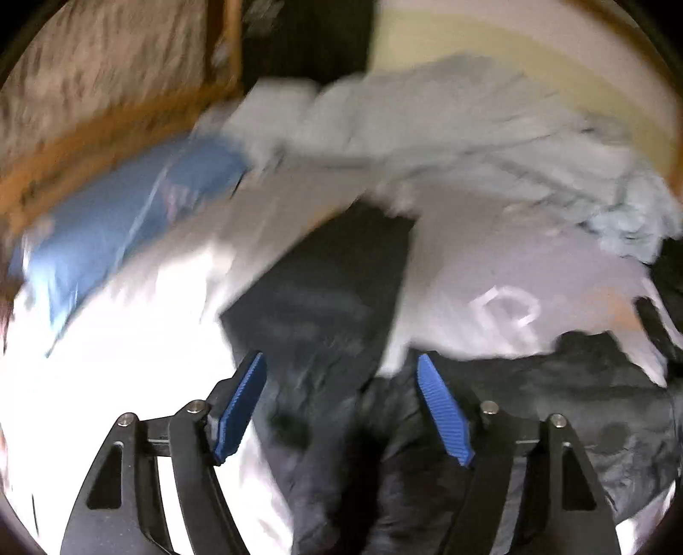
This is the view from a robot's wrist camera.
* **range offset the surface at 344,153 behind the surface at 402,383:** 14.0 inches.
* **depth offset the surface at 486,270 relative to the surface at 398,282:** 2.3 inches.
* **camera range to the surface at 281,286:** 11.4 inches.
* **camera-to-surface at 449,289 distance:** 12.5 inches.
